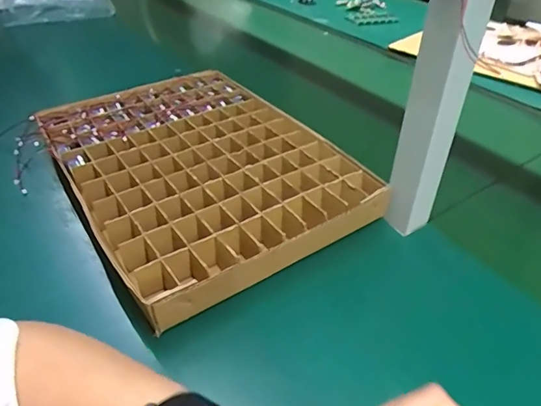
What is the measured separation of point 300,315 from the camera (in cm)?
44.9

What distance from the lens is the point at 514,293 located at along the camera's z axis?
0.446m

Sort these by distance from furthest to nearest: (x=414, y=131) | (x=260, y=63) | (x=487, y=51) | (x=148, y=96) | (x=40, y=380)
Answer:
(x=260, y=63)
(x=487, y=51)
(x=148, y=96)
(x=414, y=131)
(x=40, y=380)

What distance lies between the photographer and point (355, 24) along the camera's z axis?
1.032 m

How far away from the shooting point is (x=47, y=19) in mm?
1055

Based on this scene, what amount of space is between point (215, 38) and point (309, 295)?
3.584ft

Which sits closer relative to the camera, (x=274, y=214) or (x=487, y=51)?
(x=274, y=214)

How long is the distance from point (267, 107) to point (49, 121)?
12.06 inches

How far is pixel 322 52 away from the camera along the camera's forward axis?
1.739 metres

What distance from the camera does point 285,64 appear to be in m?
1.710

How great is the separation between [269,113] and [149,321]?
0.346 meters

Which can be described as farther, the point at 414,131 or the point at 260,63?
the point at 260,63

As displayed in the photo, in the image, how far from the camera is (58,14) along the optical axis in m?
1.125

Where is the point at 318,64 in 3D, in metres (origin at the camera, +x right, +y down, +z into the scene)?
(0.199, -0.565, 1.800)

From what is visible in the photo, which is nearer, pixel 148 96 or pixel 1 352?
pixel 1 352

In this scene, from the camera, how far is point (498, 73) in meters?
0.771

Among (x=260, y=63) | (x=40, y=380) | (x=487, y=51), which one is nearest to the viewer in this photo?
(x=40, y=380)

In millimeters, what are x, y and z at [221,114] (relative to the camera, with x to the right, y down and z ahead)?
(-68, -122, 611)

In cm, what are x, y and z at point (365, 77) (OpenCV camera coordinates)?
(42.6, -56.0, 196.1)

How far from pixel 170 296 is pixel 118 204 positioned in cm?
15.6

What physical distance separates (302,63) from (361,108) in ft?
1.700

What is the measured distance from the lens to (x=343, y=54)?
1.805 m

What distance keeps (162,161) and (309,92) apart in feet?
4.922
